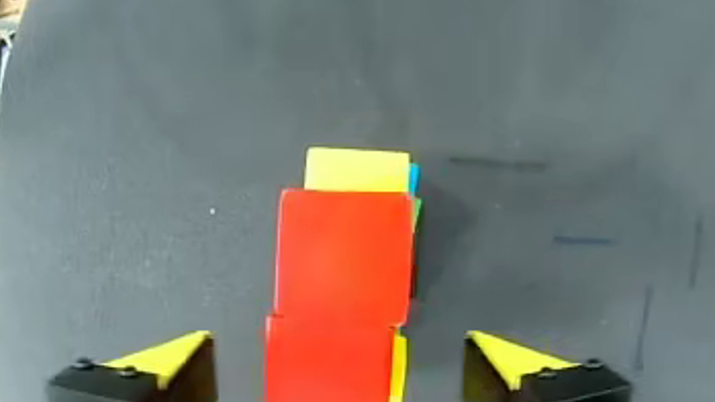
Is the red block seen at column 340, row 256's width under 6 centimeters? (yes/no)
Yes.
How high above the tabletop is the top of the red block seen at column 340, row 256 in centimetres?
~11.8 centimeters.
